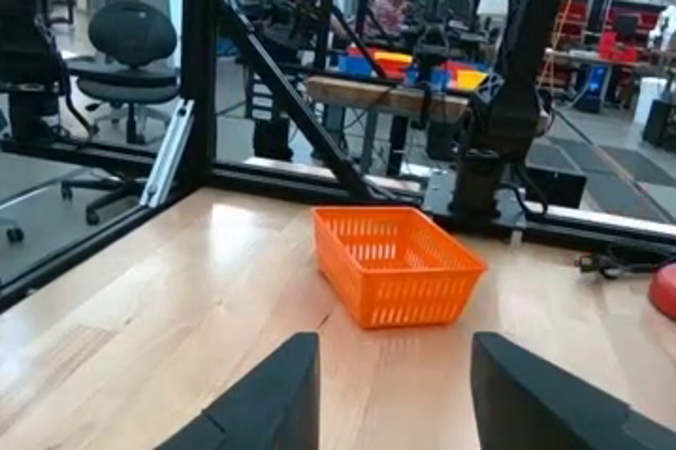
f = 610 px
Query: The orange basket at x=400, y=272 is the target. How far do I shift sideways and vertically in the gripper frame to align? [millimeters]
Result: right: 29, down: 119
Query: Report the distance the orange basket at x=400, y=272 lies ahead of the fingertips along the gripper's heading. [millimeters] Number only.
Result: 349
